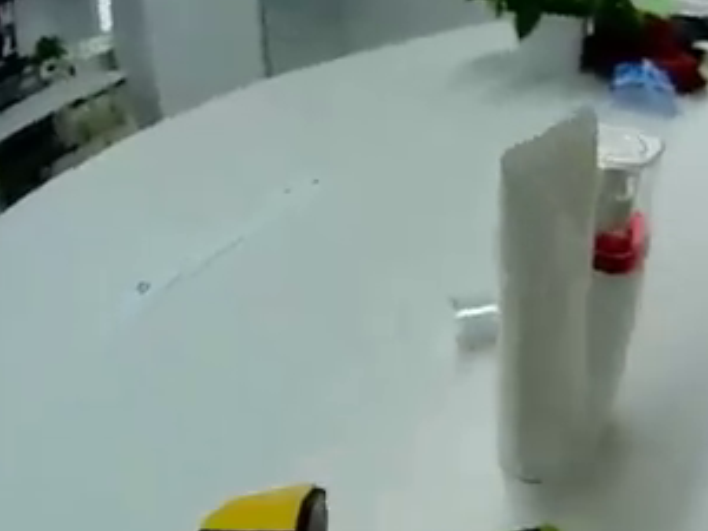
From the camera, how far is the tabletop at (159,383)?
34.1 cm

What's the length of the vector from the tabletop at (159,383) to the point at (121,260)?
21.3 cm

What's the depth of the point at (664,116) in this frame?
64.6 cm

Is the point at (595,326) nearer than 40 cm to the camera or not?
yes

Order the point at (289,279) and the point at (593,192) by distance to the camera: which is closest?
the point at (593,192)

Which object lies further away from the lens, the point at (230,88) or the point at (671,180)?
the point at (230,88)

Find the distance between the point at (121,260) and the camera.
50.2 cm

